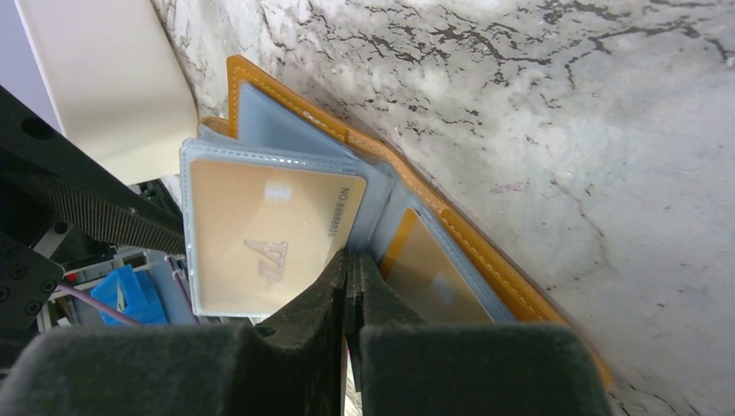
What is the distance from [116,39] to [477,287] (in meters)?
0.290

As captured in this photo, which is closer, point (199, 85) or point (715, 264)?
point (715, 264)

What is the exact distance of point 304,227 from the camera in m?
0.133

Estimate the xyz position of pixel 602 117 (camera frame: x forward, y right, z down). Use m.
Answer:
(0.074, 0.046, -0.019)

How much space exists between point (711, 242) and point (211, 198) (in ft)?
0.406

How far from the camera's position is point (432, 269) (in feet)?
0.378

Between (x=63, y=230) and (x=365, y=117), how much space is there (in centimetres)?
15.5

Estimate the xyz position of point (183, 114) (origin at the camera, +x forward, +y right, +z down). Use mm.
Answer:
(267, -134, -68)

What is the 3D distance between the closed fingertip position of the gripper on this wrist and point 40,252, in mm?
139

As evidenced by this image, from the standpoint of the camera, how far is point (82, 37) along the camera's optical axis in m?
0.245

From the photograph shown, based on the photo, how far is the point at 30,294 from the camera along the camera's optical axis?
15.8 centimetres

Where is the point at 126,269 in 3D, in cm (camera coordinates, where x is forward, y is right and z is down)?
(85.1, -55.8, 13.6)

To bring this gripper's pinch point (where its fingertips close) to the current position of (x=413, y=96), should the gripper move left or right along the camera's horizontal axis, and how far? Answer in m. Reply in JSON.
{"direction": "right", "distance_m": 0.019}

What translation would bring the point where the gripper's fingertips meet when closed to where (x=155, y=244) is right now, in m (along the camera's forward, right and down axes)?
(0.013, -0.087, -0.003)

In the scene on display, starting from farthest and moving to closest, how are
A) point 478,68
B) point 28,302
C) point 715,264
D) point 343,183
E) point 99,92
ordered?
point 99,92, point 28,302, point 343,183, point 478,68, point 715,264

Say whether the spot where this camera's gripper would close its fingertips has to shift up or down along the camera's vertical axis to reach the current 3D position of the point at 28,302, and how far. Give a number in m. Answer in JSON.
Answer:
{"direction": "down", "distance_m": 0.021}

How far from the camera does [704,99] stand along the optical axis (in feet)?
0.204

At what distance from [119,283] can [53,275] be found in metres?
0.792

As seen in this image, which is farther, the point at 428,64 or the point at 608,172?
the point at 428,64

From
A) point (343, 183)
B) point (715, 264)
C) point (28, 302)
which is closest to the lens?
point (715, 264)

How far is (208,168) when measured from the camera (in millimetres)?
111

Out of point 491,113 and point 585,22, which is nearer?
point 585,22

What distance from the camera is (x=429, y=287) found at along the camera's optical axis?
0.387 ft

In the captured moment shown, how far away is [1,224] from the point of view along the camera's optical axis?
0.154m

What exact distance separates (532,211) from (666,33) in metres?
0.043

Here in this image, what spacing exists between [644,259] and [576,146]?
0.088ft

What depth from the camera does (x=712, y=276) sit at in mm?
68
